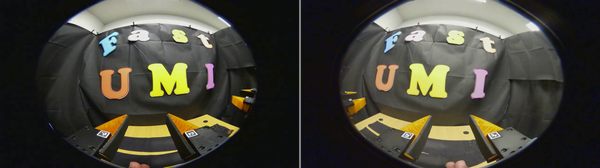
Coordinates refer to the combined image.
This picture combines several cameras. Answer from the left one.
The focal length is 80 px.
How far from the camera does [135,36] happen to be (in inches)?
21.10

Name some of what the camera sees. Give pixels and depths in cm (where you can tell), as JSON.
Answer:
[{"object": "wooden table", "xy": [203, 122], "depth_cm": 46.0}, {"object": "dark jeans", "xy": [149, 144]}]

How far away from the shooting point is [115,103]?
0.593 metres

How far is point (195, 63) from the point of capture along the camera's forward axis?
0.509m

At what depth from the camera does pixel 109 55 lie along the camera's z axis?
0.567 metres

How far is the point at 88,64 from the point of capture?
1.746 feet

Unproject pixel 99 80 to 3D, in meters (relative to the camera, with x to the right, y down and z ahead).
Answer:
(-0.463, -0.057, 0.583)

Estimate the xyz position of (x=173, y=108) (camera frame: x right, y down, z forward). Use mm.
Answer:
(206, 221, 584)

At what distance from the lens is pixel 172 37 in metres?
0.526

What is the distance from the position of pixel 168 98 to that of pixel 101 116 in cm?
70.1

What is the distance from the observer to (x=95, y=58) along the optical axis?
561 millimetres

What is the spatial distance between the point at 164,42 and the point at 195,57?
0.989 ft

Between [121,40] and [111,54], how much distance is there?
0.624ft

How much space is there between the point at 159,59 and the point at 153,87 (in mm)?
247

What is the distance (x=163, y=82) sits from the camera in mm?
555
